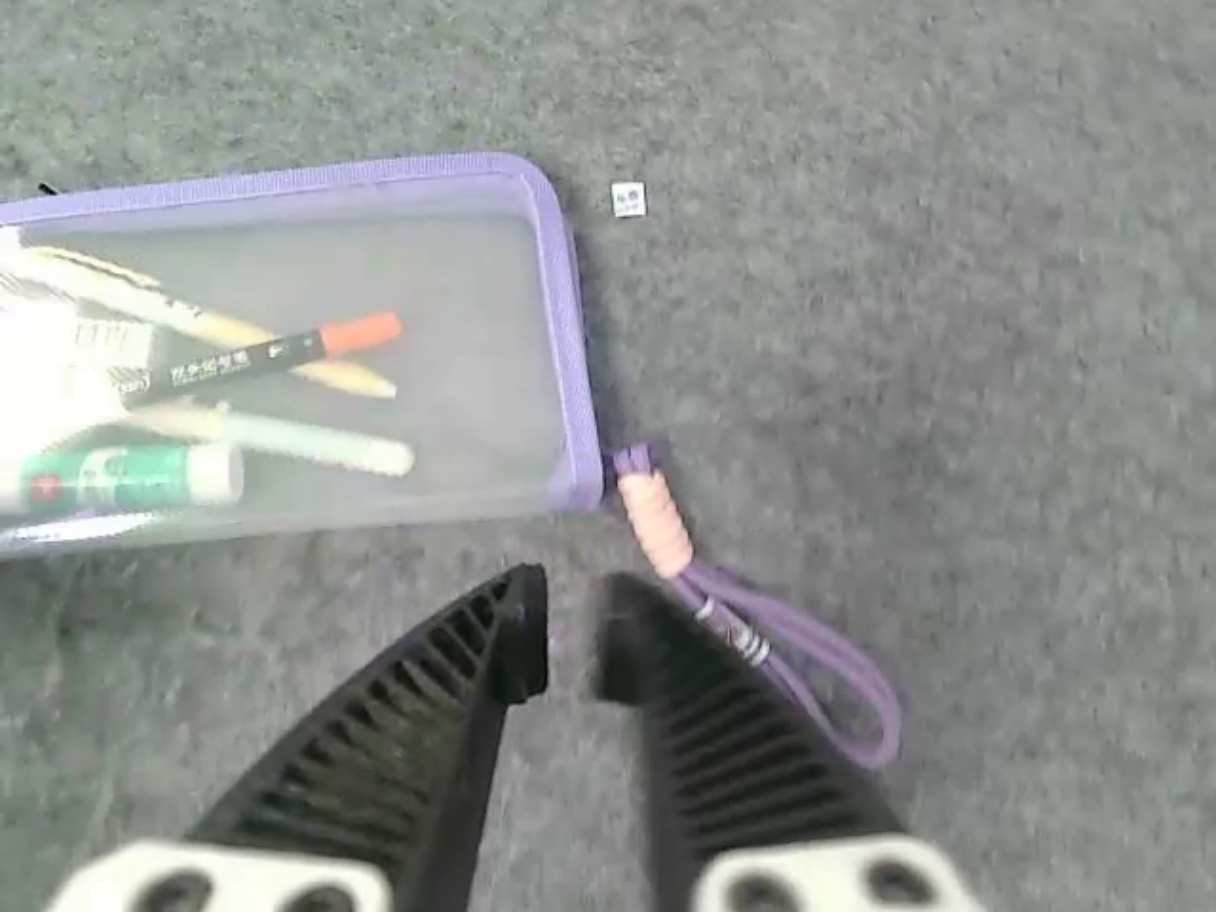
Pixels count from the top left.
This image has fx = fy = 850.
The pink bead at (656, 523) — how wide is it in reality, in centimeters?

approximately 1.6 cm

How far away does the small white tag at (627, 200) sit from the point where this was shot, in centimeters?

approximately 33.0 cm

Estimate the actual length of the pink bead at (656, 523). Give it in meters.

approximately 0.038 m

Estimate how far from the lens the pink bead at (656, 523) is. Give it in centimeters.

approximately 29.4 cm

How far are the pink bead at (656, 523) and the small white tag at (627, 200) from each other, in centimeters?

approximately 12.7 cm

